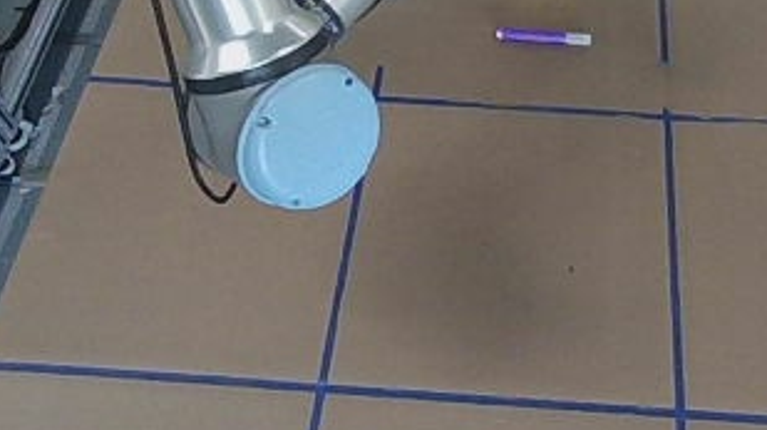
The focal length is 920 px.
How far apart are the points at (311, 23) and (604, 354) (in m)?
0.546
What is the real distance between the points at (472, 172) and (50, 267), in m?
0.527
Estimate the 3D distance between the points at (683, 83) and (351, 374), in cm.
59.4
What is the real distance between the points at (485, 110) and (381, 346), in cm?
35.4
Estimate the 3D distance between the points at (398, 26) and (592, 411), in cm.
61.6
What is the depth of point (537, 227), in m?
1.140
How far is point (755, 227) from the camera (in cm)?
114.4
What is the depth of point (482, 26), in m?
1.335
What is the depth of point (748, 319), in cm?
106.6
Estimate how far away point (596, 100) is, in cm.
125.5
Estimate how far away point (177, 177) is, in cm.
118.5
